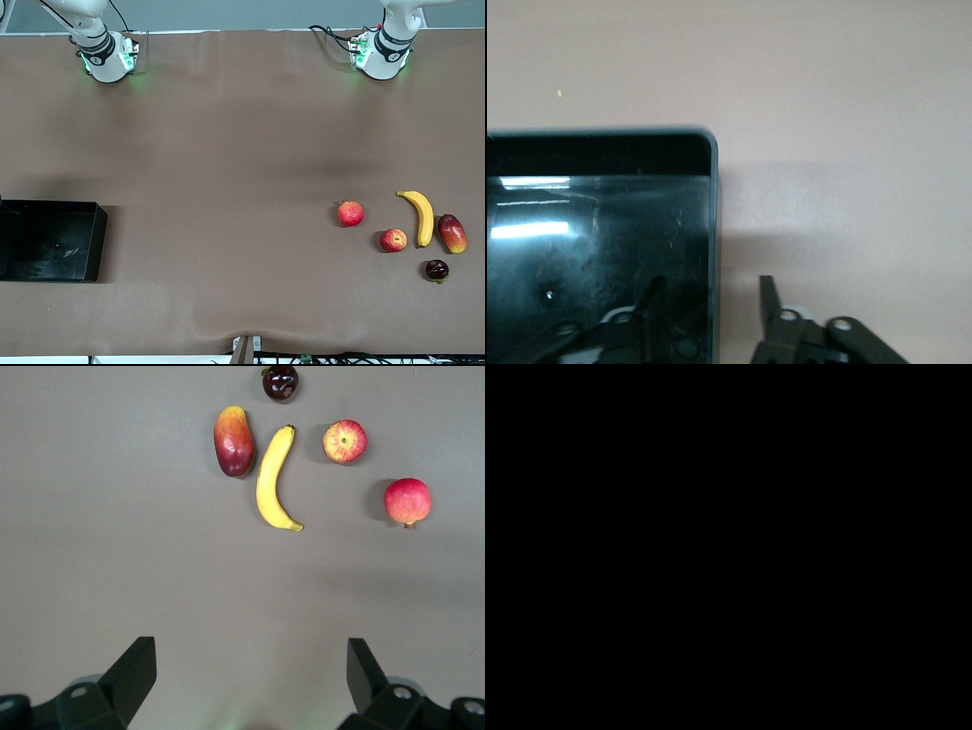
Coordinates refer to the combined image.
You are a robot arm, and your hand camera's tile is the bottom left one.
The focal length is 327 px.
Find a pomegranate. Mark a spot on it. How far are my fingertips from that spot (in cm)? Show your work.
Where the fingertips would meet: at (251, 654), depth ≈ 16.4 cm
Pomegranate: at (407, 502), depth ≈ 53.2 cm
Ahead = object depth − fingertip depth = 53.2 − 16.4 = 36.8 cm
Right of the fingertips ≈ 23.2 cm
Down from the fingertips ≈ -11.2 cm
Distance = √(ahead² + right² + down²) = √(36.8² + 23.2² + (-11.2)²) = 44.9 cm
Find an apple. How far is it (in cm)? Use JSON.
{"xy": [344, 443], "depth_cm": 53.1}
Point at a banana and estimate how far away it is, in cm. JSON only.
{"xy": [270, 482], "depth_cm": 57.9}
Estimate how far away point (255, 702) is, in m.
0.696
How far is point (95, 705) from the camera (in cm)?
9.6
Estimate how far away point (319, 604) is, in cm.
64.7
